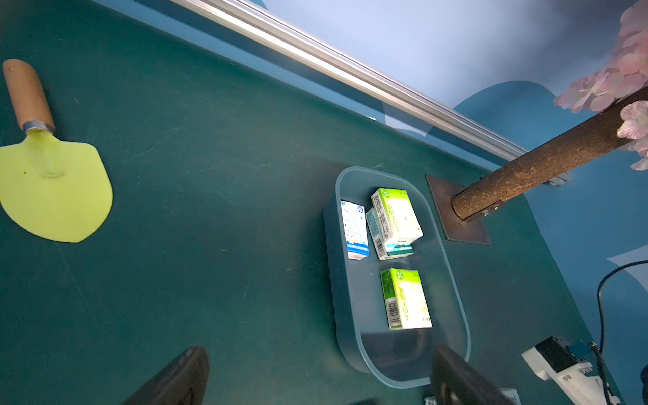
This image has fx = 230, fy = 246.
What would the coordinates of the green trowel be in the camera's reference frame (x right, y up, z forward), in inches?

[-9.4, 0.8, 8.0]

